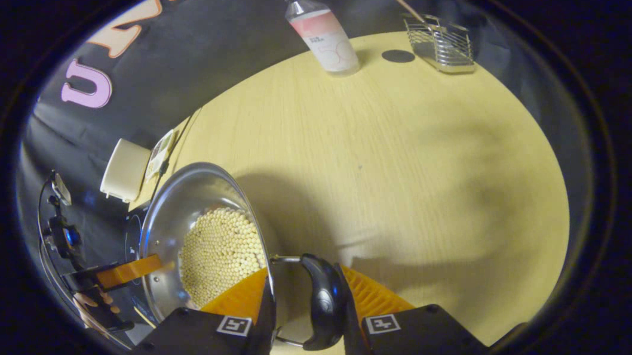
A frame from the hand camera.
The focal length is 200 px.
Please determine how far apart pixel (402, 211) and pixel (166, 239) are. Answer in cm. Answer: around 33.6 cm
Tell me the distance from the camera to pixel (181, 194). Answer in cm. Answer: around 22.4 cm
Is pixel (390, 292) further away from the camera than pixel (350, 136)? Answer: no
In this picture, how far from the camera is pixel (402, 211)? Answer in cm. Answer: around 15.6 cm
Is pixel (166, 239) at a shallower depth than pixel (440, 290)? Answer: no
Need depth of pixel (334, 226) from the camera. Answer in cm. Answer: around 17.6 cm
How far off is pixel (440, 290) from pixel (181, 194)? Answer in cm. Answer: around 33.3 cm
